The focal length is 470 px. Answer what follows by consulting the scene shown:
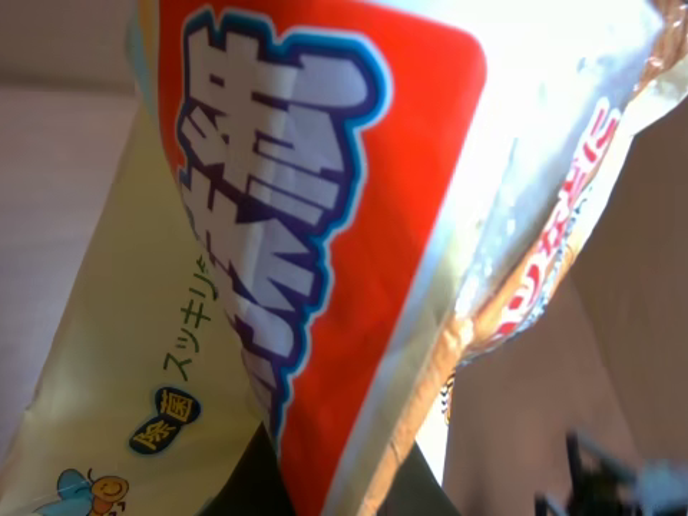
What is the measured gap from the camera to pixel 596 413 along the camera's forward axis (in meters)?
0.936

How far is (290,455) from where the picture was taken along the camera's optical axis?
0.068 m

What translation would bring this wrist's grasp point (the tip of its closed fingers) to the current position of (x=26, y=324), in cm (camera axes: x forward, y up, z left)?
(29.3, -2.4, 27.0)

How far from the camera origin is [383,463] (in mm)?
65

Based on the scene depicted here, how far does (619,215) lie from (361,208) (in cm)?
106.8

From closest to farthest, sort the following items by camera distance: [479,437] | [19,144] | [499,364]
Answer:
1. [19,144]
2. [479,437]
3. [499,364]

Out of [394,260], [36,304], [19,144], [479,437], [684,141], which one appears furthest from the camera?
[684,141]

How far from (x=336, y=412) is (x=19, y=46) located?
1.693 ft

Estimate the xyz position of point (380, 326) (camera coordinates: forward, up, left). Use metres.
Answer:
(0.064, -0.009, -0.005)

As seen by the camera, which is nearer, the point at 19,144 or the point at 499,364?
the point at 19,144

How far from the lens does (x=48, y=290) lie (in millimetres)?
406

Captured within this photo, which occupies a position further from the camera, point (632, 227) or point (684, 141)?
point (632, 227)

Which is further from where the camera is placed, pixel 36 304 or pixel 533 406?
pixel 533 406

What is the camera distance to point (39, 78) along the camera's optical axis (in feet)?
1.482

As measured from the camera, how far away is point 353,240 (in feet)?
0.206

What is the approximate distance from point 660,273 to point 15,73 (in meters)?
1.099

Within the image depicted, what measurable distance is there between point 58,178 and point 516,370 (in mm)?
732

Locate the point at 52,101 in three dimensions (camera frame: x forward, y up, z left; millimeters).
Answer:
(453, 159, 295)

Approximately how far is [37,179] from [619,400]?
44.74 inches

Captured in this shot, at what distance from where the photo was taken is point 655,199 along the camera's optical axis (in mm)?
921

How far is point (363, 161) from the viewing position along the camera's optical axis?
6.1 cm

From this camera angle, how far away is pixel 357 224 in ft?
0.205

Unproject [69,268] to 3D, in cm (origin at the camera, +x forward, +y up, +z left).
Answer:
(42.1, -1.0, 25.7)

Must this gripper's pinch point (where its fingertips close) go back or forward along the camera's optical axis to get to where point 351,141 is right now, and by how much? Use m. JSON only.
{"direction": "back", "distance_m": 0.034}

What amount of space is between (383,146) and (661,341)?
113.3 centimetres

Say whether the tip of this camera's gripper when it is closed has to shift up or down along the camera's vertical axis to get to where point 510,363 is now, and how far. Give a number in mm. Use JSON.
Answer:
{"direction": "down", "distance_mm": 145}

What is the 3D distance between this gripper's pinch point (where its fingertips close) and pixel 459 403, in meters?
0.651
